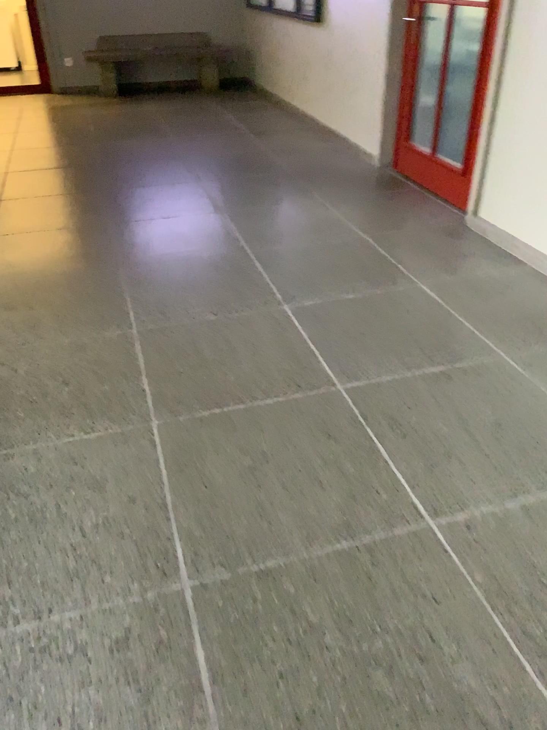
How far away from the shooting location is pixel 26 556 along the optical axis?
1.62 meters

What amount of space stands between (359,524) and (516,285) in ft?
5.77

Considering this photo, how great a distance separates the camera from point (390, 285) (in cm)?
295

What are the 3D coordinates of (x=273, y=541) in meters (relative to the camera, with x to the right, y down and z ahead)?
(0.00, 0.50, 1.64)

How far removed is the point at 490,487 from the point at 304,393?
718 millimetres

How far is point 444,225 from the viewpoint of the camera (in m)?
3.60

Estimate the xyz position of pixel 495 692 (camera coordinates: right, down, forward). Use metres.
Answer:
(0.47, 0.71, 1.29)

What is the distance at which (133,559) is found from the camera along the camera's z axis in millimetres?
1604

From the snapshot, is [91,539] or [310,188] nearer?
[91,539]

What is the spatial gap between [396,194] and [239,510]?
9.88 feet

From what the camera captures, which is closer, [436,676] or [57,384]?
[436,676]

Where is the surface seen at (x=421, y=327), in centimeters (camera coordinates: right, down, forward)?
(64, -12, 260)

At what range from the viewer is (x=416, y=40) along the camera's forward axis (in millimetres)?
3998

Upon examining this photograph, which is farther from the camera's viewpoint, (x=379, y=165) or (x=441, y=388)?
(x=379, y=165)

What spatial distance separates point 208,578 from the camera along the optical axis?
155cm

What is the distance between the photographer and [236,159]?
4.92 meters

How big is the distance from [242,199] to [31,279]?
1.57 metres

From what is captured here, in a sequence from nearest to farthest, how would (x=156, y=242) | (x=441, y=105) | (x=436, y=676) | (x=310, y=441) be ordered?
(x=436, y=676)
(x=310, y=441)
(x=156, y=242)
(x=441, y=105)

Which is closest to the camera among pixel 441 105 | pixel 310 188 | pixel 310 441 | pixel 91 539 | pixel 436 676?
pixel 436 676

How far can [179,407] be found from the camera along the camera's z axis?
84.6 inches

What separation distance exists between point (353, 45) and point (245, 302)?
10.3ft

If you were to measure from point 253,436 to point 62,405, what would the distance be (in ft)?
2.33

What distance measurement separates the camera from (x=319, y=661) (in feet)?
4.46
